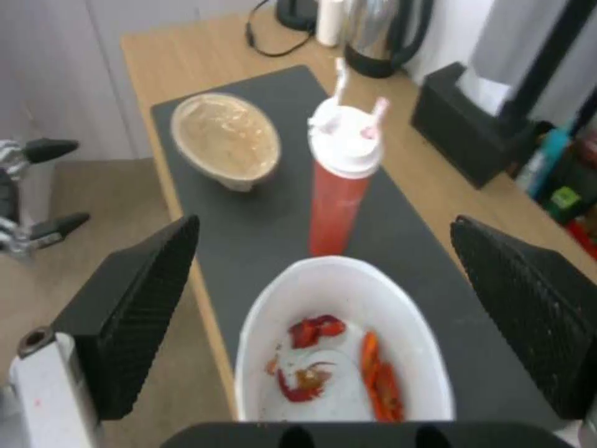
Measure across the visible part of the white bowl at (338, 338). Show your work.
Physical span ~ 23.0 cm
Opposite edges: (240, 339), (434, 338)
Span in the image = sqrt((434 - 240)**2 + (339 - 338)**2) = 194 px
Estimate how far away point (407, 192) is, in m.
0.607
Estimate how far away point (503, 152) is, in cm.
57.4
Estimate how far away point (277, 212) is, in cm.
54.7
